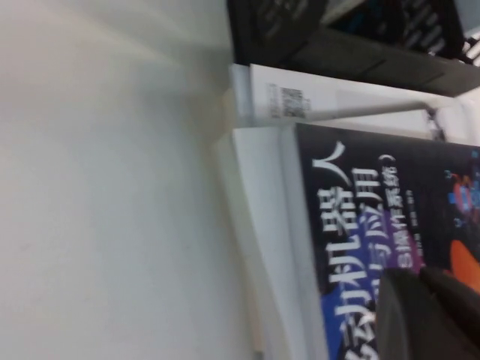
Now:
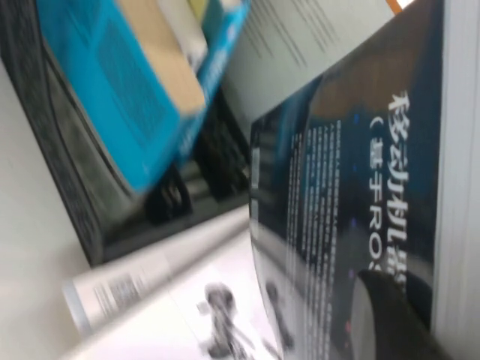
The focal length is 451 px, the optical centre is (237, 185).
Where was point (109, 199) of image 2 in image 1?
out of view
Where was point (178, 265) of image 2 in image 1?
[347, 109]
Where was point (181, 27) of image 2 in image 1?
out of view
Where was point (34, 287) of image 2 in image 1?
[179, 69]
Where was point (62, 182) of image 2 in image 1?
out of view
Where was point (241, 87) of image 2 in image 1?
out of view
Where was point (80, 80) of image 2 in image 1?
out of view
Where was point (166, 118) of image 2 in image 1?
out of view
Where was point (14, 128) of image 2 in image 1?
out of view
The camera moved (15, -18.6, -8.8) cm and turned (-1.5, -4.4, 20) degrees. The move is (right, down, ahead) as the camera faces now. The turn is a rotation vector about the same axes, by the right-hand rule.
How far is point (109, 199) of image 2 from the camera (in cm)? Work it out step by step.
Same point in image 1: out of view, so can't triangulate
Estimated depth ≈ 40.2 cm
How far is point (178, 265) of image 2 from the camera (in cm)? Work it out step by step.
Same point in image 1: (347, 109)
Lens distortion: small
Without the rotation = (347, 109) rotated by (1.5, 4.4, -20) degrees = (349, 55)
Parallax in y = 55 - 265 = -210 px
Pixels from centre = 55 - 185 = -130 px
Depth = (focal length · move down - pixels from centre · move ahead) / parallax = (451 · (-18.6) - (-130) · (-8.8)) / (-210) = (-8388.6 - 1144) / (-210) = -9532.6 / (-210) = 45.4 cm
